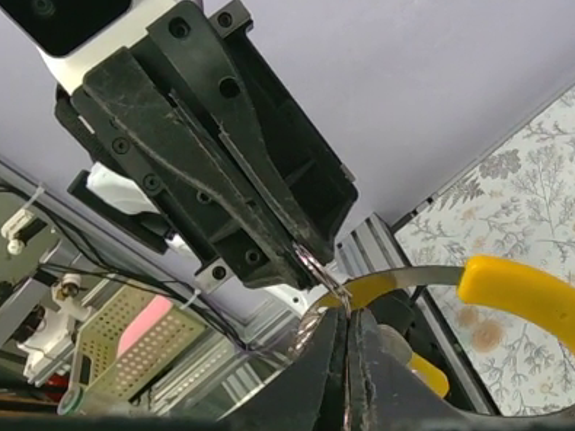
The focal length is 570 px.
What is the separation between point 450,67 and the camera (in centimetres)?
78.0

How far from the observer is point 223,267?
0.25 meters

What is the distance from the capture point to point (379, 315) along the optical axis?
54.3cm

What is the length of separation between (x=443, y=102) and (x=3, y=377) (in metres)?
1.44

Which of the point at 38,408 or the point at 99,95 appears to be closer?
the point at 99,95

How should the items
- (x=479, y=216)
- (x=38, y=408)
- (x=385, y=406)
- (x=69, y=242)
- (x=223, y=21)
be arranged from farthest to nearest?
(x=38, y=408), (x=69, y=242), (x=479, y=216), (x=223, y=21), (x=385, y=406)

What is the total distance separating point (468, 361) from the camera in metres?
0.60

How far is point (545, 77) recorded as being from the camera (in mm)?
806

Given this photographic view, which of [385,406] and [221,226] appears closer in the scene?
[385,406]

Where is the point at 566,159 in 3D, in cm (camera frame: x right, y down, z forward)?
(34.4, -7.0, 67.2)

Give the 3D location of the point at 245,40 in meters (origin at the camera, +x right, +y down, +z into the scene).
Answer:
(-0.017, -0.072, 0.241)

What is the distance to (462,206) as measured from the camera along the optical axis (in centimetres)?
75.3

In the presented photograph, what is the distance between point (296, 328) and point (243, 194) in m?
0.74

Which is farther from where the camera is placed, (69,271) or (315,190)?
(69,271)

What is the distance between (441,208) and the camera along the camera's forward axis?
30.73 inches

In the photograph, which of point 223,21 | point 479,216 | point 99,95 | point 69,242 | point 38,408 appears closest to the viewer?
point 99,95

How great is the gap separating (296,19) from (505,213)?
0.36m

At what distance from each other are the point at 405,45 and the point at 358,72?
0.07m

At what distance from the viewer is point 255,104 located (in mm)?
229

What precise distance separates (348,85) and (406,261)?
0.25 metres

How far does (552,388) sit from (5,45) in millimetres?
685

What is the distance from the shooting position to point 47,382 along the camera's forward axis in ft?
4.99

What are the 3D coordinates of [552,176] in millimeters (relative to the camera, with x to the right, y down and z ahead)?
(325, -48, 673)
